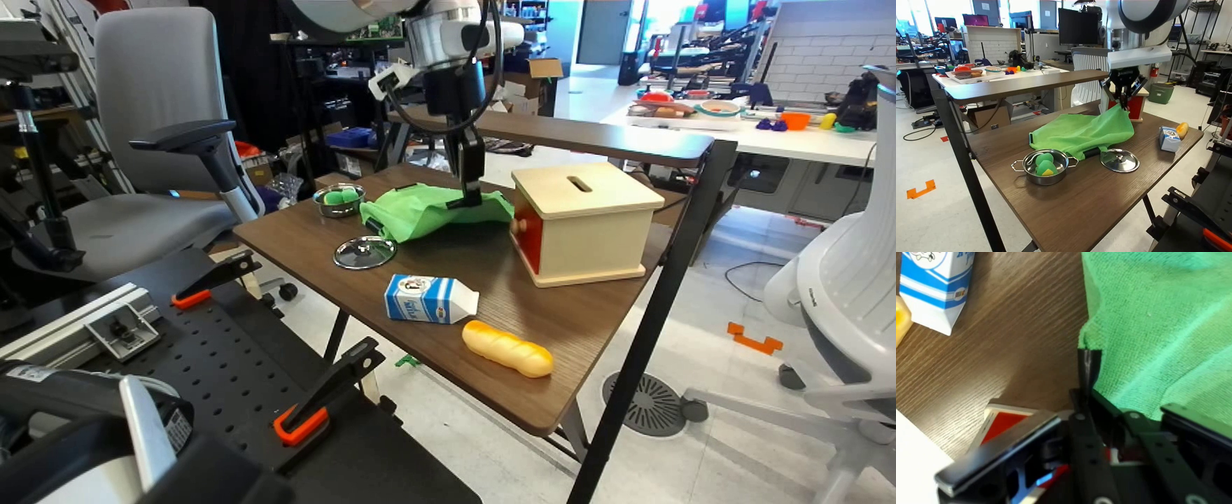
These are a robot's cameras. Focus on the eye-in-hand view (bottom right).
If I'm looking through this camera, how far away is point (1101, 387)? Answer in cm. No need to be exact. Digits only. 19
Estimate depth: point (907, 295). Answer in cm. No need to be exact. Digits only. 20
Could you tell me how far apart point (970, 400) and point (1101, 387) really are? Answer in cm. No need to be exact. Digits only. 17
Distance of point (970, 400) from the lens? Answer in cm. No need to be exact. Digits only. 29
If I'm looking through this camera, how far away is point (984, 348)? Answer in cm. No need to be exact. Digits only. 26
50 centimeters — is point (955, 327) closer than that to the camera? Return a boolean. true
